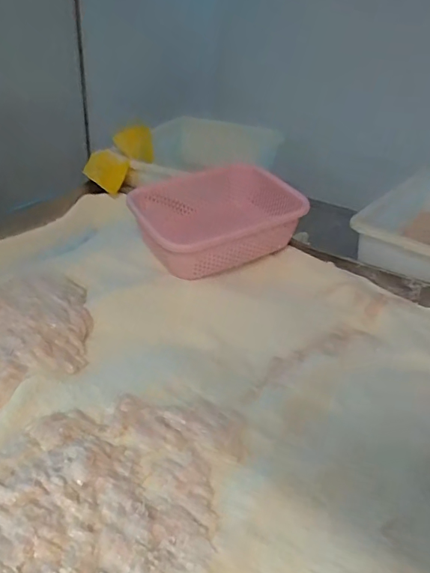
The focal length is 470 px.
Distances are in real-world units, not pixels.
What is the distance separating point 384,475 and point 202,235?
0.632 meters

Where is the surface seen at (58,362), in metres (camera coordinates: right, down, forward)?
(-0.225, 0.110, 0.681)

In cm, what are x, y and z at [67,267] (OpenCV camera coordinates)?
(-30.9, -4.1, 97.8)

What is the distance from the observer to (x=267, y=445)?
0.631 meters

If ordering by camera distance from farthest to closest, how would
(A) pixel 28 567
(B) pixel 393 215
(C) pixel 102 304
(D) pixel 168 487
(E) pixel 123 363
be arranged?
(B) pixel 393 215 → (C) pixel 102 304 → (E) pixel 123 363 → (D) pixel 168 487 → (A) pixel 28 567

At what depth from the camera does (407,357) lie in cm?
77.7

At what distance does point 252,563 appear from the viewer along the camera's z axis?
0.495m

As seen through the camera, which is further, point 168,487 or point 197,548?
point 168,487

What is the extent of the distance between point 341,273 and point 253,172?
28.9 centimetres

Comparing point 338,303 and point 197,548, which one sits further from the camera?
point 338,303

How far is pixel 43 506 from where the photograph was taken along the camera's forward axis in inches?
19.35

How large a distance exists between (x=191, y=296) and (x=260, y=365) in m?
0.196

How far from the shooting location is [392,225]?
120.8 centimetres

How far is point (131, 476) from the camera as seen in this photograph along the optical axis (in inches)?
21.92

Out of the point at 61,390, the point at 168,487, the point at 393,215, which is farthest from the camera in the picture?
the point at 393,215

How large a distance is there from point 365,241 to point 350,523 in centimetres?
55.6

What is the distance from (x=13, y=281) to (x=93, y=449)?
1.555 ft

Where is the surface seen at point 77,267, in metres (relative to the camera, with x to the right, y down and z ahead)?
(-0.290, -0.041, 0.989)

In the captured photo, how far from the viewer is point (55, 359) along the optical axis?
68.0 cm

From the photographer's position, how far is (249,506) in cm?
54.8

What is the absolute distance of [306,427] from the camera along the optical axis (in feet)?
2.170

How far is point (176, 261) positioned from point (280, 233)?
0.217 metres

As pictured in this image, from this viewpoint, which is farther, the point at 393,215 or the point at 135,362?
the point at 393,215
